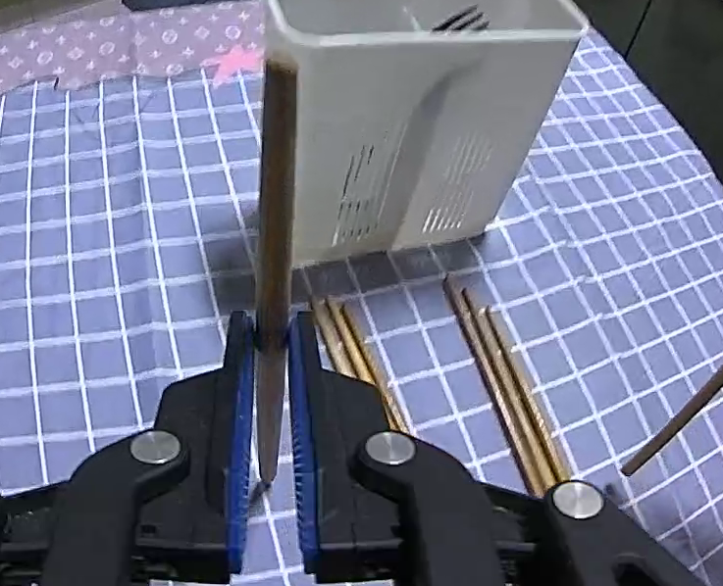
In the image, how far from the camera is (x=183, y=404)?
0.093 m

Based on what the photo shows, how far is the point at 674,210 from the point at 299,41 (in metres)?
0.339

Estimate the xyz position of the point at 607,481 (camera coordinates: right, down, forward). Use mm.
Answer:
(136, 106, 301)

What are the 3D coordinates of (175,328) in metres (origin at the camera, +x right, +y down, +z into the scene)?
(-0.098, 0.021, 0.310)

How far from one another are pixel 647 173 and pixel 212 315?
1.126 feet

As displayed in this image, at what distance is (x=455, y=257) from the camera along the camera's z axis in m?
0.363

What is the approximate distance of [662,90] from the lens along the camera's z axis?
2.808 ft

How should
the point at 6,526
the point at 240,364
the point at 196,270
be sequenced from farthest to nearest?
the point at 196,270
the point at 240,364
the point at 6,526

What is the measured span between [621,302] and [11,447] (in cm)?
36.0

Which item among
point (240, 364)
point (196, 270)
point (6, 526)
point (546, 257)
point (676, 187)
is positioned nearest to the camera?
point (6, 526)

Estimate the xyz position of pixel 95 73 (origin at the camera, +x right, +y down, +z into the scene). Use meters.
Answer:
(-0.199, -0.163, 0.402)

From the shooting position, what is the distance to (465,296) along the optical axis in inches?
13.75

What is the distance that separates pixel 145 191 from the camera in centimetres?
35.4

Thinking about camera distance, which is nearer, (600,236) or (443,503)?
(443,503)

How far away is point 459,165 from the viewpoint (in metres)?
0.299

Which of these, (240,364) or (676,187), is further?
(676,187)

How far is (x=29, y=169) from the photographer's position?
34.8cm

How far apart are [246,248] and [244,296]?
1.27 inches

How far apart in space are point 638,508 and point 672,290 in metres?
0.154

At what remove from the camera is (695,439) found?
12.62 inches

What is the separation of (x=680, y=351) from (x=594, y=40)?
0.329 m

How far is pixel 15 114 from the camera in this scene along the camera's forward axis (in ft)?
1.216
